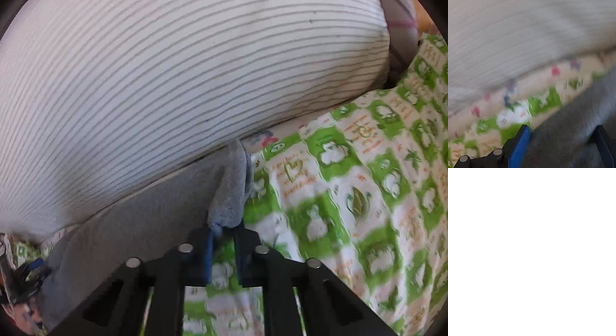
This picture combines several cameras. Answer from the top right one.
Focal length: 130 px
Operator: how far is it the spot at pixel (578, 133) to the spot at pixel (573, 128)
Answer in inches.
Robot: 0.2 in
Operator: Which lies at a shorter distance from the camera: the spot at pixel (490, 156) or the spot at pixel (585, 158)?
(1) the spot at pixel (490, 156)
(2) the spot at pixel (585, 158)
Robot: 1
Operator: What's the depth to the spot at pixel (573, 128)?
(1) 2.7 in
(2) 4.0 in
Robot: 2
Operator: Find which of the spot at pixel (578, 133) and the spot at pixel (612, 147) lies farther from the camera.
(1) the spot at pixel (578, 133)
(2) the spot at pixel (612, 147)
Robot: 1
